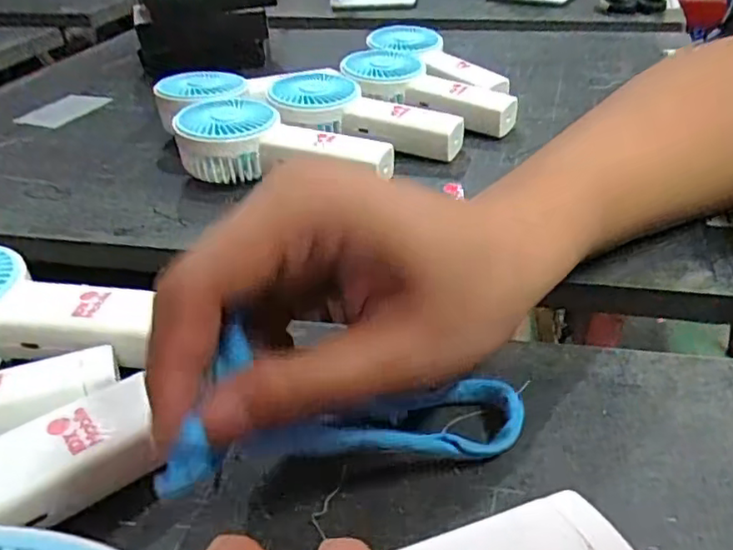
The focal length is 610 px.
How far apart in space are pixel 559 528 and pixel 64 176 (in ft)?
1.42

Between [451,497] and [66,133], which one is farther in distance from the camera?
[66,133]

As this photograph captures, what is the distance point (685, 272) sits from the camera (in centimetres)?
28.3

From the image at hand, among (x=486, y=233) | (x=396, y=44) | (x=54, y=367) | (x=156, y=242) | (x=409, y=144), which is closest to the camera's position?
(x=486, y=233)

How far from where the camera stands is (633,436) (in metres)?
0.21

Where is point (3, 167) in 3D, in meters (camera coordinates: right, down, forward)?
(-0.254, -0.076, 0.478)

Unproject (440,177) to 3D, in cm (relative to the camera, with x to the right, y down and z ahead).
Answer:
(4.8, -6.2, 38.8)

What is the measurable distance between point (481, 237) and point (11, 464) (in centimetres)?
16.5

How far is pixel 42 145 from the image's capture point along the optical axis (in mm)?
510

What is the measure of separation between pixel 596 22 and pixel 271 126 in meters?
0.45

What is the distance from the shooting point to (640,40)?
583 mm

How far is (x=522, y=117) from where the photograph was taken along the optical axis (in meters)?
0.46

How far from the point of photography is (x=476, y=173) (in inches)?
15.39

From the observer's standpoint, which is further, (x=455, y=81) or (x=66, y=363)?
(x=455, y=81)

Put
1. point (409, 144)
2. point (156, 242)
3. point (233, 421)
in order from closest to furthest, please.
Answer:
point (233, 421)
point (156, 242)
point (409, 144)

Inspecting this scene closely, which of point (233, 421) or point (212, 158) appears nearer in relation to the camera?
point (233, 421)

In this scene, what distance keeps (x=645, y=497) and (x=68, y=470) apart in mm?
187

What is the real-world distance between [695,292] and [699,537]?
13.0cm

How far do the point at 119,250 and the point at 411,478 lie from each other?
0.778 ft

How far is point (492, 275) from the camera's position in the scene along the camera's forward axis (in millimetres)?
200

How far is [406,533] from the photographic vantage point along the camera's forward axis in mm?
200

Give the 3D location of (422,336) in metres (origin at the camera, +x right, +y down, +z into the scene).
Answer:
(0.018, 0.019, 0.186)

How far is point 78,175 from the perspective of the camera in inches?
17.77
